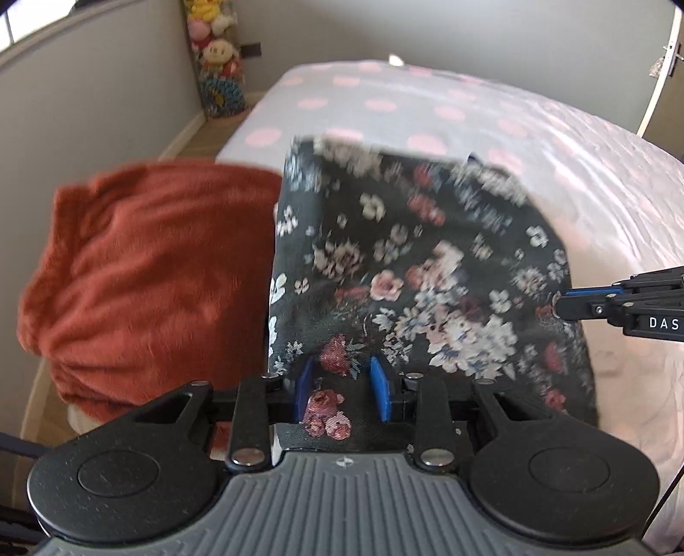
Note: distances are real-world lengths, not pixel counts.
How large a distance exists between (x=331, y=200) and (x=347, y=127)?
1.416ft

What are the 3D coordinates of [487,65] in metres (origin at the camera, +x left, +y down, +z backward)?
(-0.796, -1.174, -1.343)

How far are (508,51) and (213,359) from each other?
1927 millimetres

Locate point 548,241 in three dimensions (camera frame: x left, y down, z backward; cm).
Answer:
(-17.5, -3.2, -22.9)

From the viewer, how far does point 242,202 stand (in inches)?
9.82

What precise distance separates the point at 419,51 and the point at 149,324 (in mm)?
1824

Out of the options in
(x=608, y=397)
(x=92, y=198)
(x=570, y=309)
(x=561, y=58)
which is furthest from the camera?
(x=561, y=58)

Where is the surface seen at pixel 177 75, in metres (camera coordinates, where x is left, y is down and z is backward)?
(0.847, -1.046, -1.246)

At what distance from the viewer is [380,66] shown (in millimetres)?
818

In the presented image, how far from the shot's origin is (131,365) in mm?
161

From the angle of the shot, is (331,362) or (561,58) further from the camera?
(561,58)

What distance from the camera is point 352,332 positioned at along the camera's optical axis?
0.551 feet

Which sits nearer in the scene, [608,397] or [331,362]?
[331,362]

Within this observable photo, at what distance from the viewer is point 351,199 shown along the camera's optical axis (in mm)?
216

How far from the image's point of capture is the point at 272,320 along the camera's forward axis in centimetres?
17.4

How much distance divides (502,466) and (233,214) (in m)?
0.238

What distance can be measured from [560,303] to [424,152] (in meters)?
0.395

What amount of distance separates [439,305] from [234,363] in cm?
13.1

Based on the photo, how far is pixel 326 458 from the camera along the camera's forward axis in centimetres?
6.0

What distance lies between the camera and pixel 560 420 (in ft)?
0.199

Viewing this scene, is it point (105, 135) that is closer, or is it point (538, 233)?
point (538, 233)

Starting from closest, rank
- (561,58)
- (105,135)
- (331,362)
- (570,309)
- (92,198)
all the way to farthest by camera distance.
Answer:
(331,362), (570,309), (92,198), (105,135), (561,58)

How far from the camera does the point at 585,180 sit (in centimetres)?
50.2
